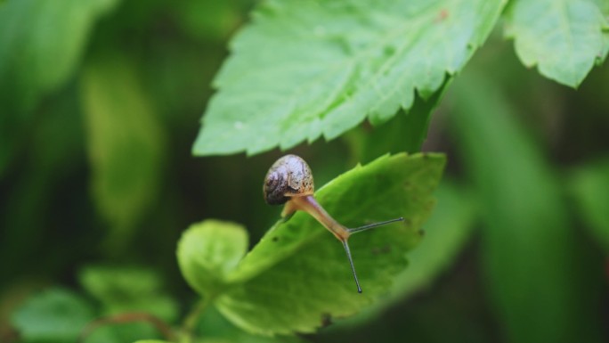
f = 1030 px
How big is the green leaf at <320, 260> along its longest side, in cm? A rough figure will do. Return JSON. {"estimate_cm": 4}
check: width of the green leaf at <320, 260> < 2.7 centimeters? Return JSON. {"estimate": true}
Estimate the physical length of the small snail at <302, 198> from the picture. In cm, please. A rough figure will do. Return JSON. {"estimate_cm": 2}
